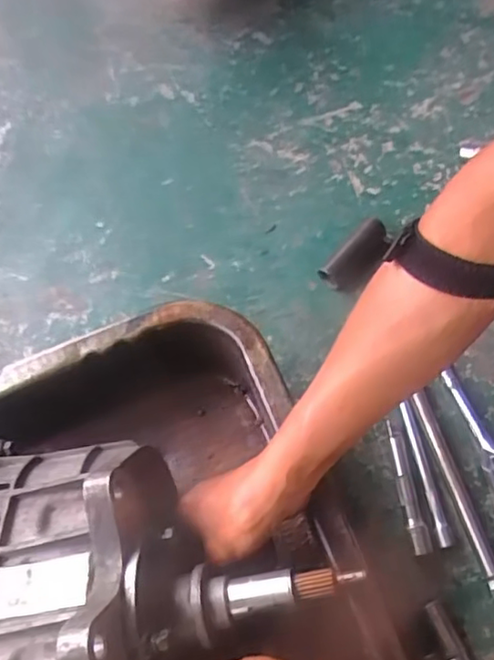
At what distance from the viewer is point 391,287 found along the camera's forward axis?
0.35m

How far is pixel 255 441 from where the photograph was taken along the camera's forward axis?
1.911ft

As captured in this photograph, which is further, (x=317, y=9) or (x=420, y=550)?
(x=317, y=9)

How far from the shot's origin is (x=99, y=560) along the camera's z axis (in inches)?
14.95

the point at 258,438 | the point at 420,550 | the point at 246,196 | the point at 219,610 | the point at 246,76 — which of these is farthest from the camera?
the point at 246,76

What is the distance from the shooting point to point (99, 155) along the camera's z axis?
729mm

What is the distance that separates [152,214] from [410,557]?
0.44 metres

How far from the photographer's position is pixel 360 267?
0.62m

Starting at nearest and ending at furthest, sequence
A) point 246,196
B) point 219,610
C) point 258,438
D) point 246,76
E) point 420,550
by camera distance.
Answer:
point 219,610 < point 420,550 < point 258,438 < point 246,196 < point 246,76

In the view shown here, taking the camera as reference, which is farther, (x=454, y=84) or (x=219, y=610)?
(x=454, y=84)

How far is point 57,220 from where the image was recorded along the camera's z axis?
700mm

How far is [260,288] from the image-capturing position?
636 mm

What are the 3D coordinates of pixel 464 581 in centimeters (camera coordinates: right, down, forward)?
(18.7, 21.7, 48.8)

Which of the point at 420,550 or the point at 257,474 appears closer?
the point at 257,474

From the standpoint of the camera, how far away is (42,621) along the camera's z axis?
0.35 metres

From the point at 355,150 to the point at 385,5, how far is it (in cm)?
21.6

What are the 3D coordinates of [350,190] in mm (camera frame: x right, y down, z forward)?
(114, -147, 673)

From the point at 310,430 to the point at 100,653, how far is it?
0.17 metres

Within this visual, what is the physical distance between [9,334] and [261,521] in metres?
0.36

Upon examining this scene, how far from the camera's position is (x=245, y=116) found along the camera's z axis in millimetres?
726

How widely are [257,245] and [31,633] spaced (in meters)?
0.42

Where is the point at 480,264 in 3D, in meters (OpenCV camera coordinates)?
(0.128, -0.036, 0.326)

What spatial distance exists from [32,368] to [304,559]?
273mm
